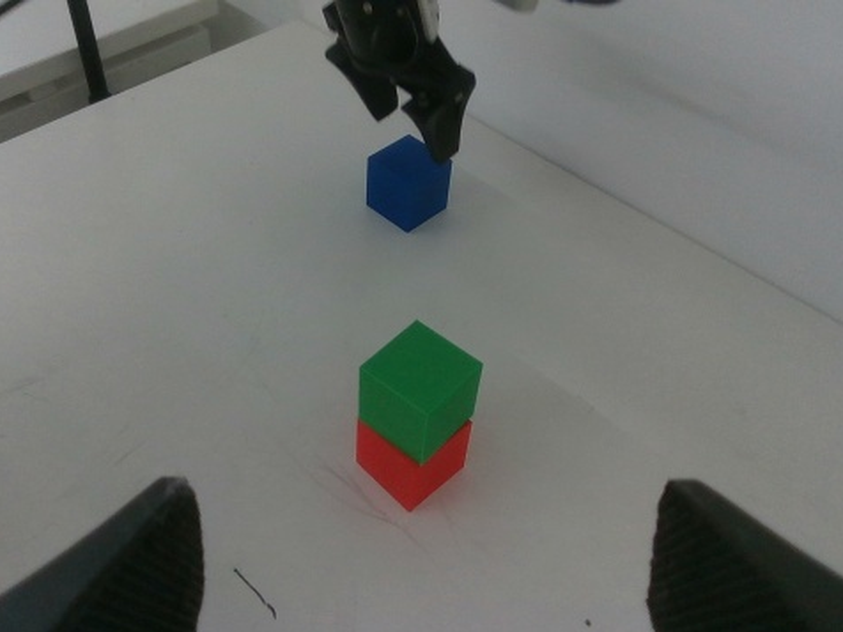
The camera sees the green cube at a depth of 437 mm.
